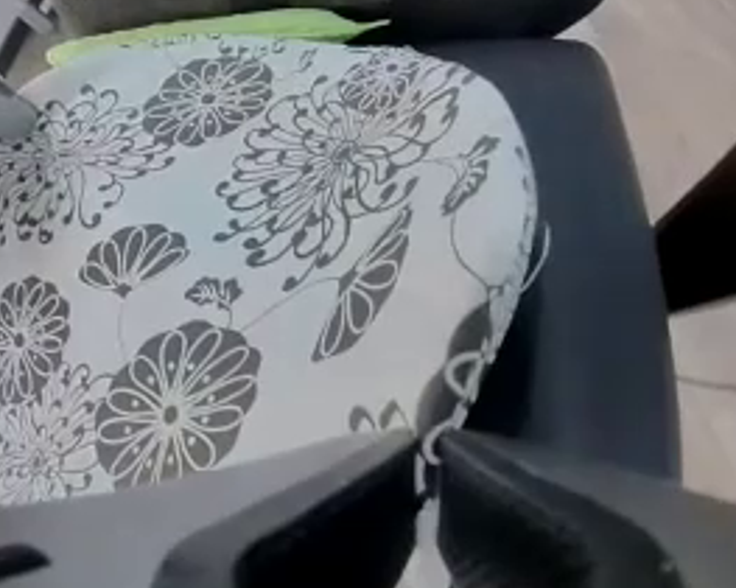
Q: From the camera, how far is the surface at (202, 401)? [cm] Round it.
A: about 20 centimeters
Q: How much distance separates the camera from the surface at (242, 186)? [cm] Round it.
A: about 23 centimeters
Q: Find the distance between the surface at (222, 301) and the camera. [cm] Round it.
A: about 21 centimeters
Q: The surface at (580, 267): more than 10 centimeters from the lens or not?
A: yep
